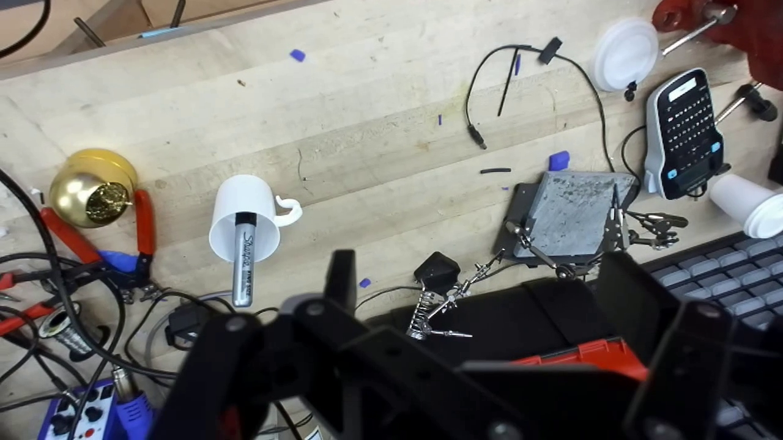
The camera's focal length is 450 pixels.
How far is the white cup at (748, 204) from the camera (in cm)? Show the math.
Actual size ≈ 6.4 cm
Edge pixels: (741, 223), (757, 184)
Size in the image = √((757 − 741)² + (223 − 184)²) = 42 px
Distance from the camera = focal length × actual size / size in the image = 450 × 6.4 / 42 = 68.6 cm
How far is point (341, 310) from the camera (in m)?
0.115
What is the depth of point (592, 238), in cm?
72.5
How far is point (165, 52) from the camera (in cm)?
43.5
